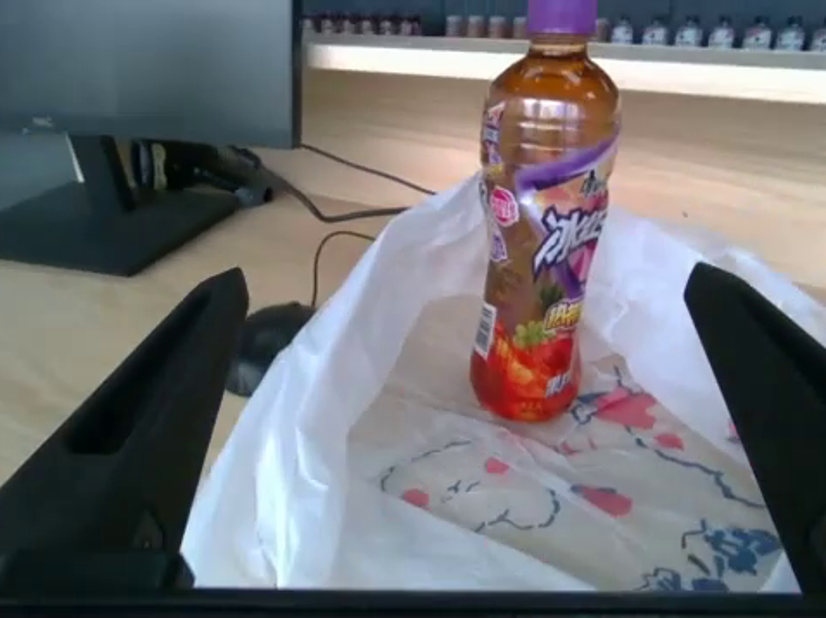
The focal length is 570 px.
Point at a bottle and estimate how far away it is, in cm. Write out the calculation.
Position in the image: (545, 239)
Endpoints: (483, 198), (606, 216)
Size in pixels = sqrt((606 - 483)**2 + (216 - 198)**2) = 124 px
Real size ~ 6.1 cm
Distance = focal length * real size / size in pixels = 570 * 6.1 / 124 = 28.0 cm
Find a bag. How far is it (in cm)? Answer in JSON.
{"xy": [536, 463], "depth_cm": 30.6}
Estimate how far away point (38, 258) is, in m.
0.53
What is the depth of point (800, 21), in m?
1.54
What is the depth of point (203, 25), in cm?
46.4
